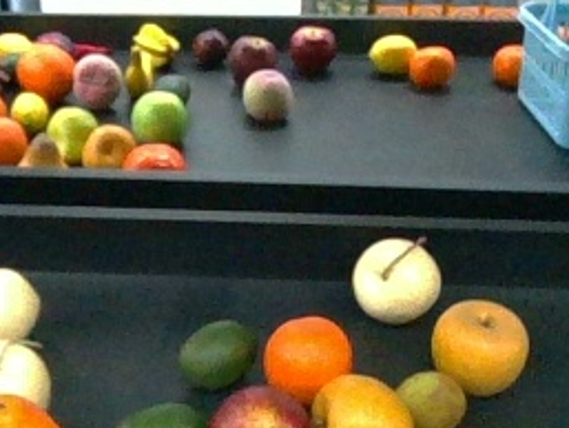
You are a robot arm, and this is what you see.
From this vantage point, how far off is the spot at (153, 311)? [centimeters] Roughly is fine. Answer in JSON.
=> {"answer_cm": 92}
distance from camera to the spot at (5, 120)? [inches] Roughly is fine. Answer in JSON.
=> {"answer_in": 49}
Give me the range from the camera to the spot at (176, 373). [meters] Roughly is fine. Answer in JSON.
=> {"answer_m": 0.83}
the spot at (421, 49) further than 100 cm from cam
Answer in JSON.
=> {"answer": true}
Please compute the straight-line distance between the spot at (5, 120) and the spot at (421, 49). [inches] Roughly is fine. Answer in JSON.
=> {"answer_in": 33}
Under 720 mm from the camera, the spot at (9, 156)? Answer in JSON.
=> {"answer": false}
